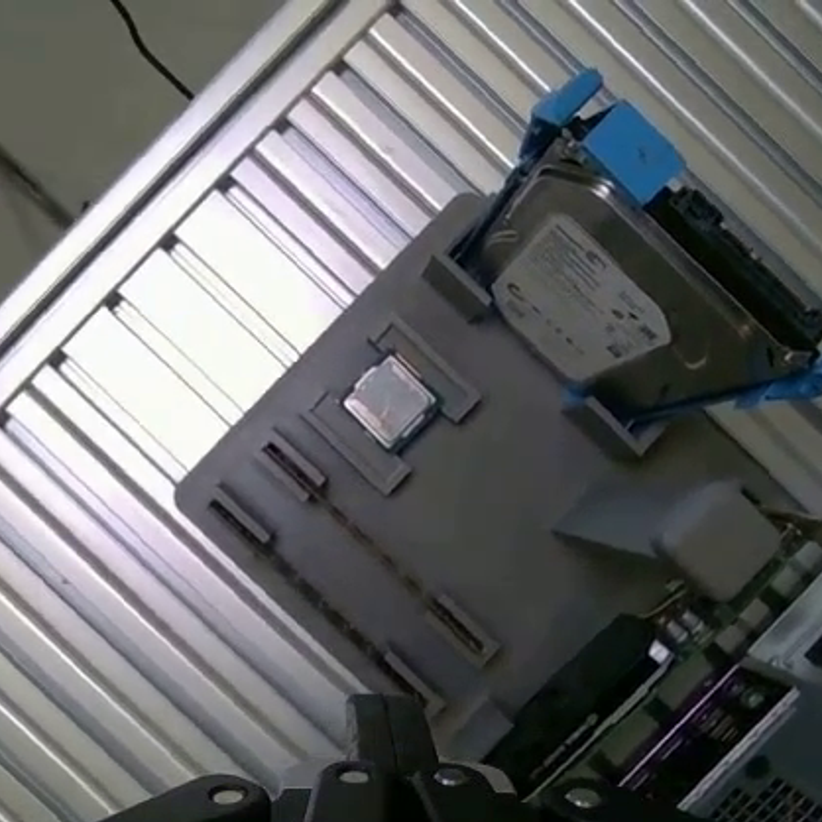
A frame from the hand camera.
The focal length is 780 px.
In reality, the processor chip is 0.035 m wide.
From the viewpoint of this photo, the processor chip is 0.359 m away.
